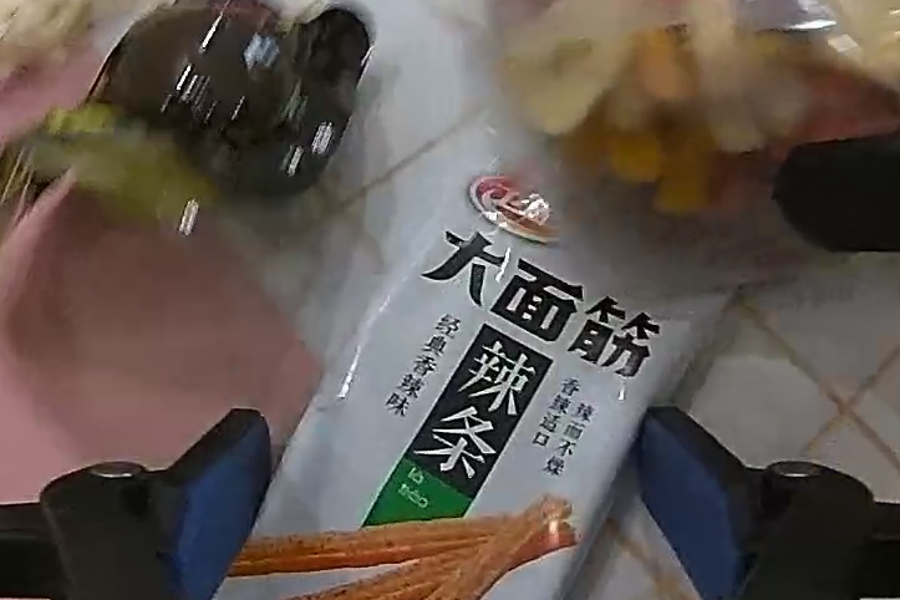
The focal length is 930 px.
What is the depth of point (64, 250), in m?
0.177
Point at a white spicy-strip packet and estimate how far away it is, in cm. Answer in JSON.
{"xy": [498, 401], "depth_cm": 15.1}
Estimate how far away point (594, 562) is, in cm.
14.9
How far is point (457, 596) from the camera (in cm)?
13.7
